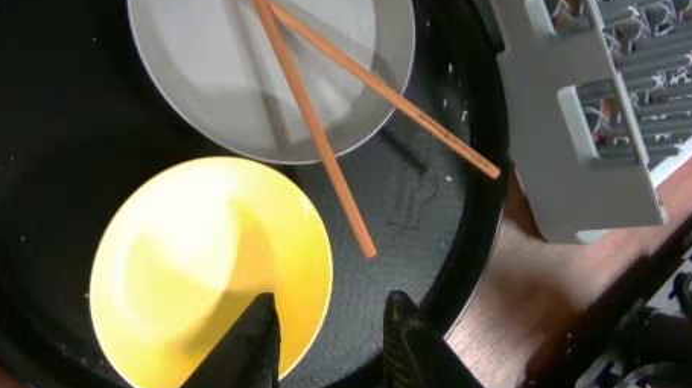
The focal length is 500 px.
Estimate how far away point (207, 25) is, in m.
0.30
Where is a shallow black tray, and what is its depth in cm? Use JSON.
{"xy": [41, 127], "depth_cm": 25.4}
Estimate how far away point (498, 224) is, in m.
0.37
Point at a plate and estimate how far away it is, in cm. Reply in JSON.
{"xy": [215, 239], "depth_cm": 28.6}
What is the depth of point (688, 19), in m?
0.53
